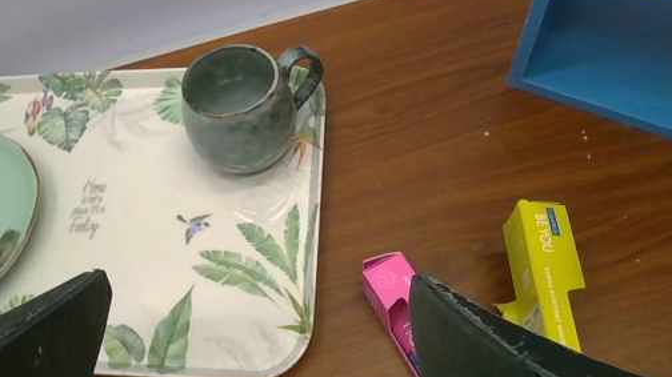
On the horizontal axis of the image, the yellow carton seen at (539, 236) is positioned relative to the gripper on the right.
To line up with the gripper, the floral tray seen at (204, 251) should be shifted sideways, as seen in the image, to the right.
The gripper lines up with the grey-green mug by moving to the left.
